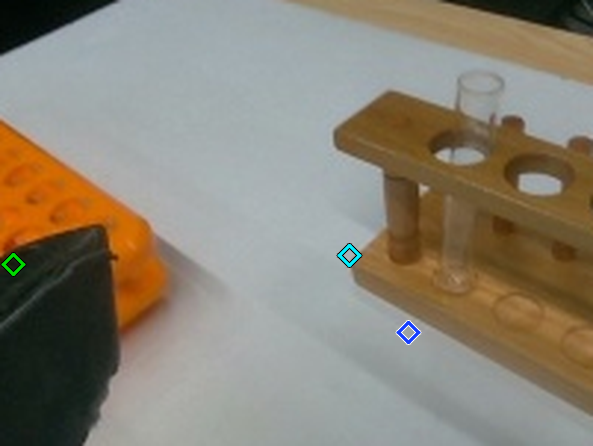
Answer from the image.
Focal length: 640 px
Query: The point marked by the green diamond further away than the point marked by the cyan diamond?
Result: No
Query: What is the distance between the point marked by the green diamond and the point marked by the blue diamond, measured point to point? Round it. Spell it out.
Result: Twenty-one centimetres
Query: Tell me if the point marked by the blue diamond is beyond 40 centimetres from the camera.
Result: No
